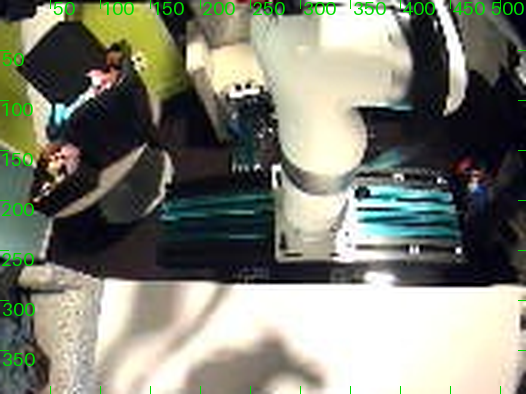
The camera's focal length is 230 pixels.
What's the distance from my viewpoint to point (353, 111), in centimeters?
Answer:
21.5 cm
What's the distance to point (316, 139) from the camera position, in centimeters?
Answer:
21.9 cm
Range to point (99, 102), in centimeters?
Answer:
65.0 cm
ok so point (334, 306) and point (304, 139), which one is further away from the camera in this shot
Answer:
point (334, 306)
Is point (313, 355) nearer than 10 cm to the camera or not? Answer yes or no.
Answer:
no
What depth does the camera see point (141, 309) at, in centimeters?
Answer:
31.2 cm
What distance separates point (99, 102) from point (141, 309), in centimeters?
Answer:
71.9 cm
